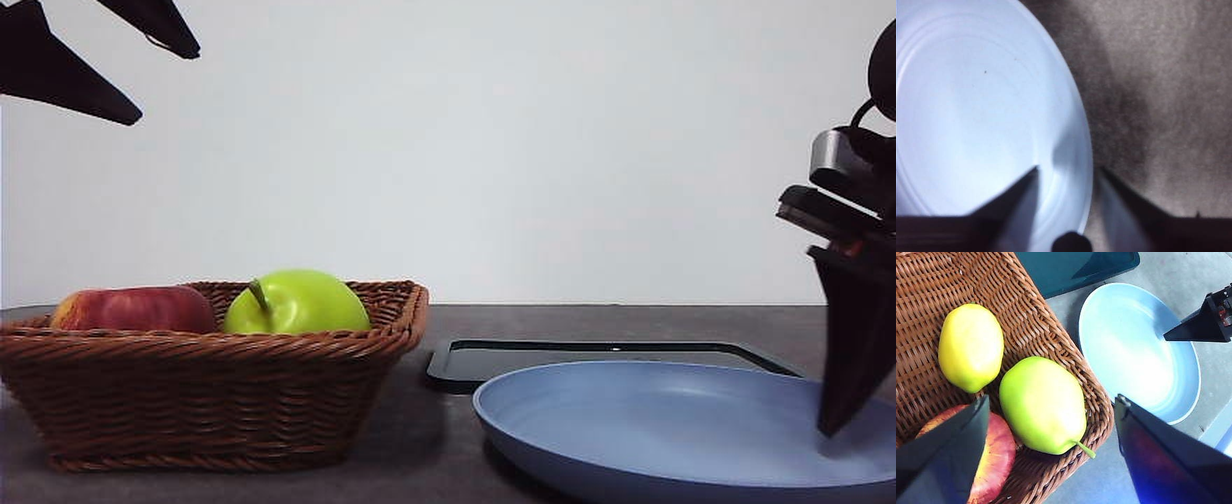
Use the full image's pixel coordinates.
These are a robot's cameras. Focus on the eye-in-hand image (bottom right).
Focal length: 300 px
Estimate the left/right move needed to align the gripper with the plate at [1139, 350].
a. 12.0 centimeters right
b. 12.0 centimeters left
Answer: a
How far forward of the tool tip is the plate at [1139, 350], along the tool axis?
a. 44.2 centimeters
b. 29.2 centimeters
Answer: b
